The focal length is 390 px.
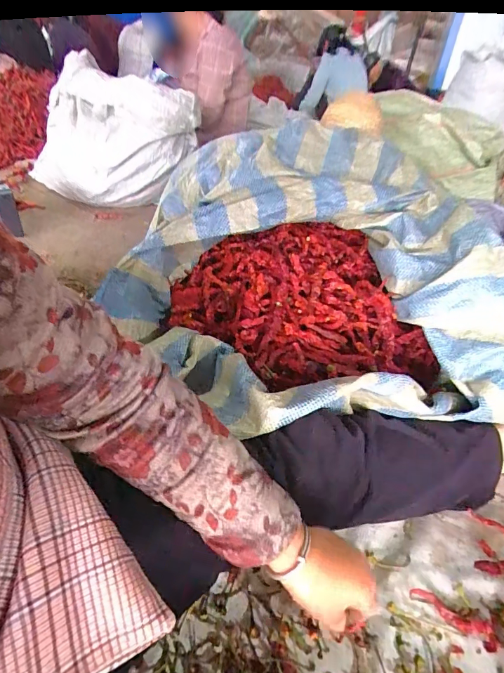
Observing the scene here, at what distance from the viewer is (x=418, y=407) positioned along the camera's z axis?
473 mm

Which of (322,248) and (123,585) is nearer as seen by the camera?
(123,585)

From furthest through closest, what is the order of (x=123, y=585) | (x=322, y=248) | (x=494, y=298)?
(x=322, y=248) > (x=494, y=298) > (x=123, y=585)

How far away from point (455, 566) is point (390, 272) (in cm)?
39.0

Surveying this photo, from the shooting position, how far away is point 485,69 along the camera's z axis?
205.6 cm

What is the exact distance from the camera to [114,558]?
27.3cm

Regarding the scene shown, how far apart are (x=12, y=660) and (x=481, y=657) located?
16.45 inches

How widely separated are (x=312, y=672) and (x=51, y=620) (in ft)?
0.858

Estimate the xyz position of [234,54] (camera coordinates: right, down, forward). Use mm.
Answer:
(-60, -941, 1310)

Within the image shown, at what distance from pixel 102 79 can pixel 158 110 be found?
10.34 inches

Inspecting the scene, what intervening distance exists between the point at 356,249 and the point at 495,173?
75.2cm

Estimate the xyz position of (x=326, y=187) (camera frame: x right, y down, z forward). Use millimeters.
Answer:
(111, -220, 581)

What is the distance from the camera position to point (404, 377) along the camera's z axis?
0.454m

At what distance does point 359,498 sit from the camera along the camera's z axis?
1.416 ft

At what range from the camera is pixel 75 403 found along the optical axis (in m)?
0.285

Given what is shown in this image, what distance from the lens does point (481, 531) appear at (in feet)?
1.610

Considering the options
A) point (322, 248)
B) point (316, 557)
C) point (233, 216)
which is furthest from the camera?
point (322, 248)

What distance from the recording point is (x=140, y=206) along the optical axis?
125.7cm

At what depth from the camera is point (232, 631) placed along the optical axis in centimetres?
38.3

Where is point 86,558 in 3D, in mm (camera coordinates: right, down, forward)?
(-112, 150, 265)

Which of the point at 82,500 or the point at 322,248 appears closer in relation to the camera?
the point at 82,500

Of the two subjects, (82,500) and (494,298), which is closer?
(82,500)

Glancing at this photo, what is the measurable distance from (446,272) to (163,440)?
0.426 m
